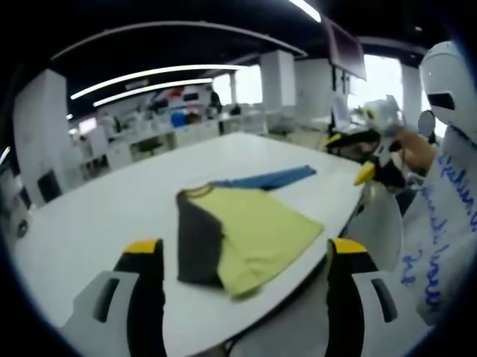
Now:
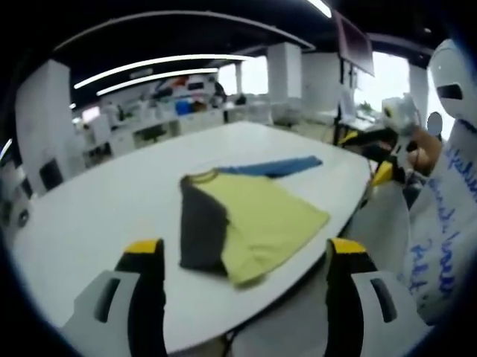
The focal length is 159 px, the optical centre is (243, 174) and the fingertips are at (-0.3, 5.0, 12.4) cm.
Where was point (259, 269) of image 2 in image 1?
[255, 281]
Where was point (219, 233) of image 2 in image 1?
[215, 247]
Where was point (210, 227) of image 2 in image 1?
[206, 241]
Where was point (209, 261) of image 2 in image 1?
[206, 275]
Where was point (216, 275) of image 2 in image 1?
[213, 288]
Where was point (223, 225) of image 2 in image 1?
[219, 239]
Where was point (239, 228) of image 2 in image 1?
[235, 242]
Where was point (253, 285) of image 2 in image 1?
[249, 297]
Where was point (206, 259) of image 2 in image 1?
[202, 273]
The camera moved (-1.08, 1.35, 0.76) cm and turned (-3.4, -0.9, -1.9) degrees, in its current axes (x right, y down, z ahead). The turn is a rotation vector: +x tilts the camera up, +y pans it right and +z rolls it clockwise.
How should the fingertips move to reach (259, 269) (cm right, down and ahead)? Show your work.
Match in image 1: (255, 281)
Lens distortion: too large to triangulate
Depth by eye ~ 26.0 cm
Right of the camera ~ 3.0 cm
Down from the camera ~ 18.0 cm
From the fingertips = (right, down, depth) - fingertips = (3.0, 18.0, 26.0) - (-0.3, 5.0, 12.4) = (3.3, 13.0, 13.6) cm
If I closed now, would that point be between the fingertips? no
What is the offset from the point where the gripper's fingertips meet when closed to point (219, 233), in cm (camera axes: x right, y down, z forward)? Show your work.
Match in image 1: (215, 247)
Lens distortion: small
Without the rotation = (215, 247) rotated by (3.4, 0.9, 1.9) degrees = (216, 235)
Shift in x = 216 - 219 = -3 px, too small to triangulate
Depth by eye ~ 33.5 cm
Right of the camera ~ -5.4 cm
Down from the camera ~ 13.3 cm
From the fingertips = (right, down, depth) - fingertips = (-5.4, 13.3, 33.5) - (-0.3, 5.0, 12.4) = (-5.1, 8.3, 21.1) cm
If I closed now, would that point be between the fingertips? no
